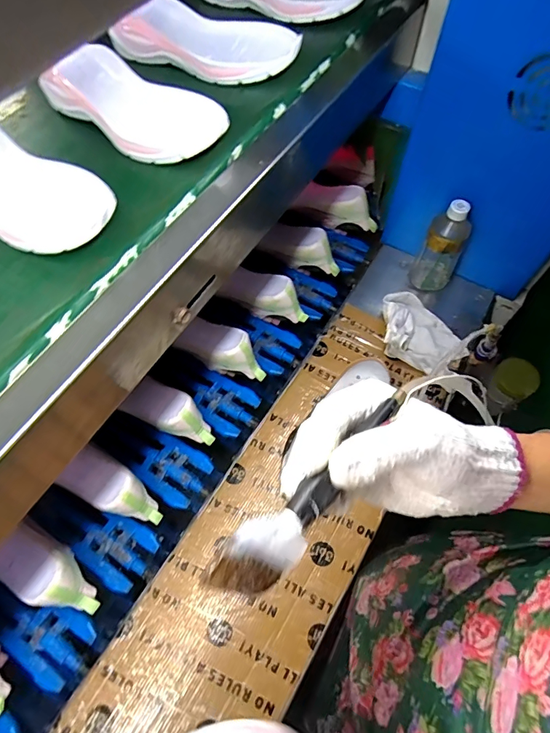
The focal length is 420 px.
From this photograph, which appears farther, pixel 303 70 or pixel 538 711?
pixel 303 70

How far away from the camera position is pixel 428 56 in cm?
58.1

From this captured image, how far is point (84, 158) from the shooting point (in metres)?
0.435

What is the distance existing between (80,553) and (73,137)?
0.561 metres

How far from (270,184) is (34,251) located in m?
0.486

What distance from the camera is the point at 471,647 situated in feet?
1.096

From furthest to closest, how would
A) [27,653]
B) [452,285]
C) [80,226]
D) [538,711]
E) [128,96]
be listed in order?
[452,285]
[27,653]
[128,96]
[80,226]
[538,711]

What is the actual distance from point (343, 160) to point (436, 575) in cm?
78.9

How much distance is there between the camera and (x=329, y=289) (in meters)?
0.849

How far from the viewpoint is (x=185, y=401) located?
0.656m

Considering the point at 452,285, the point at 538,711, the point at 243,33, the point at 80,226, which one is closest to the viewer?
the point at 538,711

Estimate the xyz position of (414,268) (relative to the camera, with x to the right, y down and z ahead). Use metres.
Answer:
(0.270, -0.190, 0.822)

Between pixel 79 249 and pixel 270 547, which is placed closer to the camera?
pixel 270 547

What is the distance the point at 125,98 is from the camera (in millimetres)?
435

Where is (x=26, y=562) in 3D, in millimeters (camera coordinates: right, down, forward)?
(-333, 263, 569)

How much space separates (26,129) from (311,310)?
0.518 metres

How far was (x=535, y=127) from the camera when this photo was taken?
0.546 m

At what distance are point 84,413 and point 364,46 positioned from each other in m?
0.662

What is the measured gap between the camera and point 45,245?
36.3 centimetres

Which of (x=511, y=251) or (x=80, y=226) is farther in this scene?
(x=511, y=251)

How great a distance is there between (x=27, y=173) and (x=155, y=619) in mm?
550

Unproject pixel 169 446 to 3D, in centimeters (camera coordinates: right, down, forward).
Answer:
(-17.7, 13.5, 71.1)

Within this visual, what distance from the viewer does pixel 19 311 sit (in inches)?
13.45
